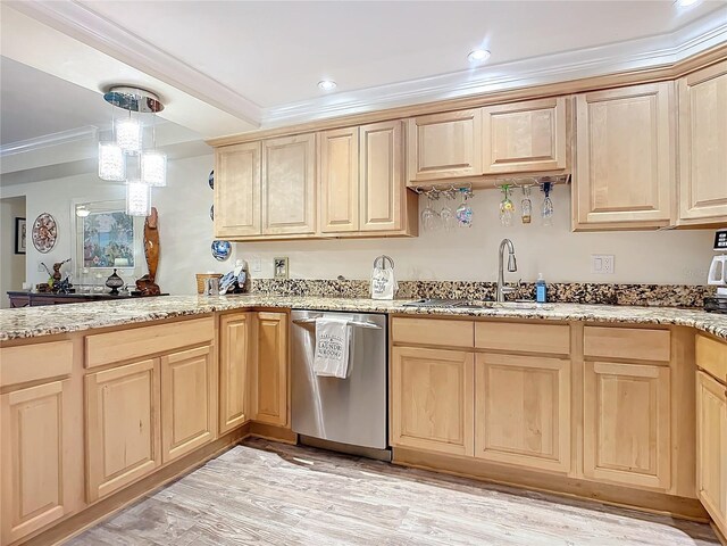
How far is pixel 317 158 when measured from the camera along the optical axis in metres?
2.94

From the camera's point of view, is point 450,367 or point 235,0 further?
point 450,367

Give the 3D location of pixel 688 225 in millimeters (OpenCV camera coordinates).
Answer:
(1704, -247, 2131)

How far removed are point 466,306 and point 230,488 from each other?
1619 mm

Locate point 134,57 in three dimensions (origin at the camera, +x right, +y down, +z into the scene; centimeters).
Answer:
(-120, -112, 212)

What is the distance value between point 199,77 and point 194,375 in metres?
1.79

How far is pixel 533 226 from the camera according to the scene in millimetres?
2656

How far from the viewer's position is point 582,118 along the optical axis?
2.27 m

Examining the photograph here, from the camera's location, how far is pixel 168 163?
399 centimetres

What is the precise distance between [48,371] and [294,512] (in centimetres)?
122

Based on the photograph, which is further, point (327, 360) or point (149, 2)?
point (327, 360)

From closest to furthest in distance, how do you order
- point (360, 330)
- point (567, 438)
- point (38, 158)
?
point (567, 438)
point (360, 330)
point (38, 158)

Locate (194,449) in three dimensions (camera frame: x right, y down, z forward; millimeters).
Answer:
(-976, 1022, 2354)

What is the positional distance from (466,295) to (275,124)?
6.18 ft

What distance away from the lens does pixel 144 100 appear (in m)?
2.50

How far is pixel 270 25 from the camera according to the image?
6.54 feet

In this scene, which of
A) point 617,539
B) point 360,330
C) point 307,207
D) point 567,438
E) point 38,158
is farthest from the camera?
point 38,158

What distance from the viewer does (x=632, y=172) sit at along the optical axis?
2.20 meters

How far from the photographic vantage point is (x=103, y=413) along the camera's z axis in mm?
1825

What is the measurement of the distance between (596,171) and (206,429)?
2.69 m

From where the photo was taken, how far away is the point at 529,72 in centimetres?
234

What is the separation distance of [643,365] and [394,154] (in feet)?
5.98

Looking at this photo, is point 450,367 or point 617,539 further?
point 450,367
